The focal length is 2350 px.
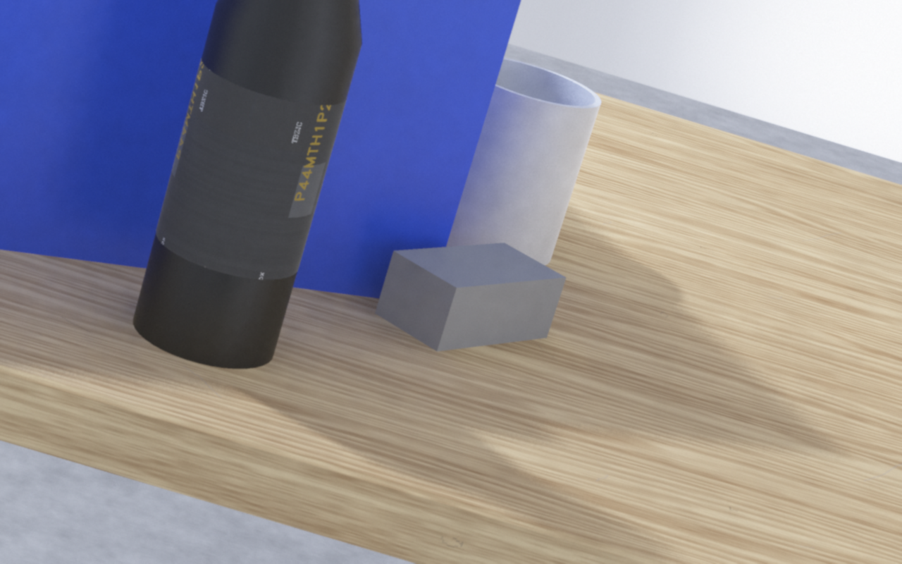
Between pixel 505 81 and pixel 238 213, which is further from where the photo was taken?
pixel 505 81

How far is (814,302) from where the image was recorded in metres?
1.277

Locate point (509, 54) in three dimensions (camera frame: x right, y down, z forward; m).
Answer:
(0.140, -0.543, 5.607)

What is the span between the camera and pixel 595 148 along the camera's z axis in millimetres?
1455

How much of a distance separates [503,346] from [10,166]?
238 mm

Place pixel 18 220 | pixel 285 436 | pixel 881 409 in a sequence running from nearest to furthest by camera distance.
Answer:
pixel 285 436
pixel 18 220
pixel 881 409

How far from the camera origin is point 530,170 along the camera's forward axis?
3.819 ft

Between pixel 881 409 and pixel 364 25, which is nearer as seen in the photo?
pixel 364 25

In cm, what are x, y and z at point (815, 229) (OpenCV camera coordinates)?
(22.1, -3.2, 142.4)

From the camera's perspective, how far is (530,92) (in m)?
1.222

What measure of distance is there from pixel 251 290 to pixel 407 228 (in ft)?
0.486

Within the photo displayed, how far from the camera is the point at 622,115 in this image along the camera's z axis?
1558 millimetres

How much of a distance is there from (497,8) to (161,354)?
226mm

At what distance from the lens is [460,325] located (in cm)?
104.2

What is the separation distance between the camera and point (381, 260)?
1073mm

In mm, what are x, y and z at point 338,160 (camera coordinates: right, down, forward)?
(-50, -54, 1044)

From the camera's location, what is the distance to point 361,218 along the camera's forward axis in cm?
106.0

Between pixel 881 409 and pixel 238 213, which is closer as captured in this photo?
pixel 238 213

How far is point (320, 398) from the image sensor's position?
94.8 cm

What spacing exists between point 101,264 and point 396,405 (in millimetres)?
151

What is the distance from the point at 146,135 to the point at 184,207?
8.2 centimetres

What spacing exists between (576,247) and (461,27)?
0.770 ft

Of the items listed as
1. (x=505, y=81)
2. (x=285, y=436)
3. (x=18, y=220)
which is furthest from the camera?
(x=505, y=81)
